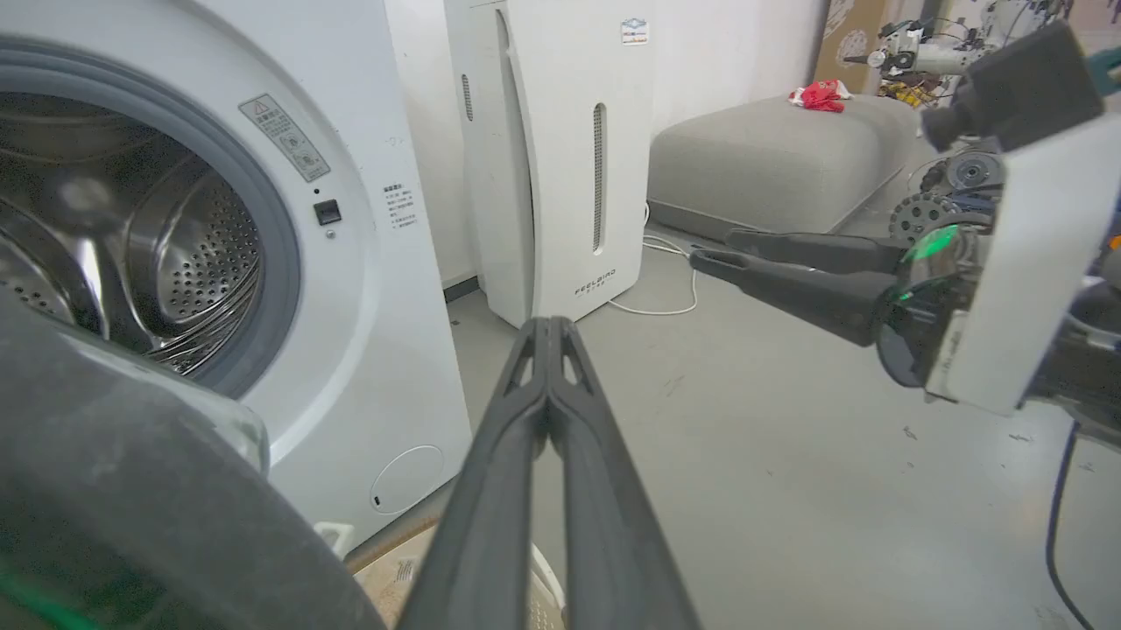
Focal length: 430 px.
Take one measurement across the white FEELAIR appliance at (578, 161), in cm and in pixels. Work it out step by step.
Real size ≈ 39.5 cm
Edges: (465, 163), (647, 160)
Size in pixels = √((647 − 465)² + (163 − 160)²) = 182 px
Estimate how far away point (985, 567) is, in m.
0.538
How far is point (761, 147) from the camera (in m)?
1.167
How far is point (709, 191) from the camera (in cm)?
131.0
